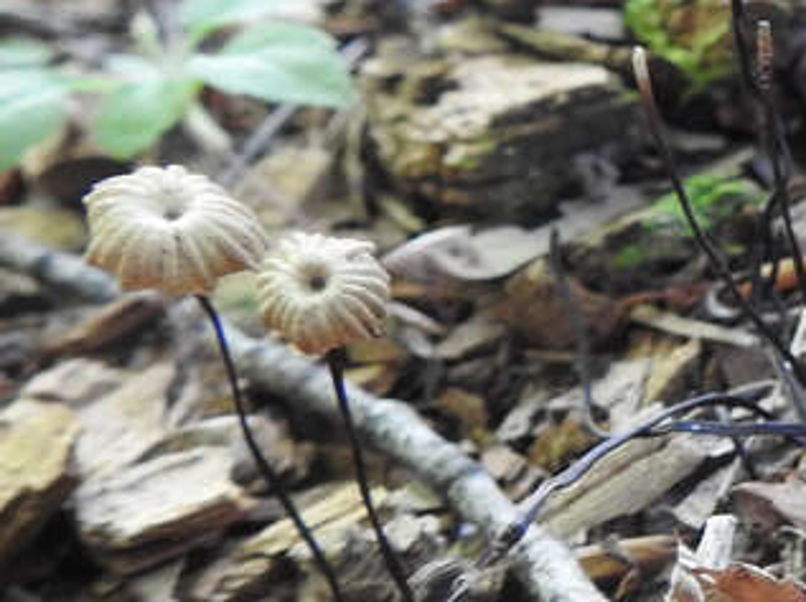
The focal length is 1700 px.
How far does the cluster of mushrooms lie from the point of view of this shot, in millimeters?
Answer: 135
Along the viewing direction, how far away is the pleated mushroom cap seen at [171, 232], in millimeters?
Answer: 135
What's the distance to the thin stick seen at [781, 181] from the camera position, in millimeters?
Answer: 146
